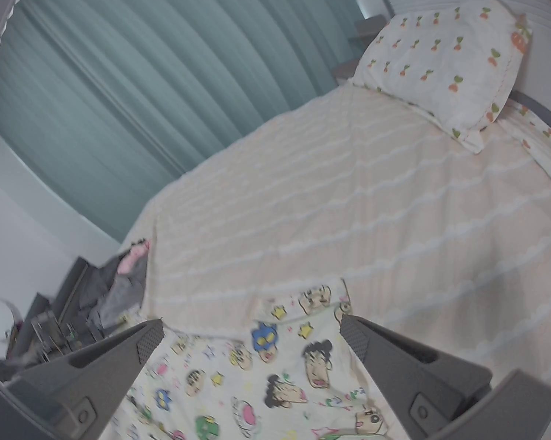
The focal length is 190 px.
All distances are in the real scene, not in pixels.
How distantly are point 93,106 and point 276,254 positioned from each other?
1.763 m

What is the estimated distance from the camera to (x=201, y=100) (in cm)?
110.5

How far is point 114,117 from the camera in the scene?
103.8 cm

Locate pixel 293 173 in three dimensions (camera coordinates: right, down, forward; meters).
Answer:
(0.050, -0.127, 0.520)

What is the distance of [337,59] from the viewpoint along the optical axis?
3.323 feet

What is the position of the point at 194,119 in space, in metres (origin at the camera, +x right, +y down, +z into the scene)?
(-0.554, -0.724, 1.183)

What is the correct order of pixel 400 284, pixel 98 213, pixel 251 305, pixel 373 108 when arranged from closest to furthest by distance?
pixel 400 284 → pixel 251 305 → pixel 373 108 → pixel 98 213

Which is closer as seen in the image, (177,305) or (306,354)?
(306,354)

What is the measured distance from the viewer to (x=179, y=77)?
973 millimetres

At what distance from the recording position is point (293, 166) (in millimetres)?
542

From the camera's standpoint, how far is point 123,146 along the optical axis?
121.2cm

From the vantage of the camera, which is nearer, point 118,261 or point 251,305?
point 251,305

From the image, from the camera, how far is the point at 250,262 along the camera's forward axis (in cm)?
38.1

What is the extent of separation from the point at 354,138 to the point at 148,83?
4.435ft

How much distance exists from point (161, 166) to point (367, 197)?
62.10 inches

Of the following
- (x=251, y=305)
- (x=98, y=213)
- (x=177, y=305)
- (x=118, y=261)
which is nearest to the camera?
(x=251, y=305)

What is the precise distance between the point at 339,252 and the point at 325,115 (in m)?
0.587

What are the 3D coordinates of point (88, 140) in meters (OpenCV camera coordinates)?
(-1.564, -0.716, 1.094)

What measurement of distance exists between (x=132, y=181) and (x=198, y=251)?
1.519 meters

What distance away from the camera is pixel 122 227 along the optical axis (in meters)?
1.844

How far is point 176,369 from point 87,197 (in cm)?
226.3

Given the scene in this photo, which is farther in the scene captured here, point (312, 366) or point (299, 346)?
point (299, 346)

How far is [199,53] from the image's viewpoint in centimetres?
89.2
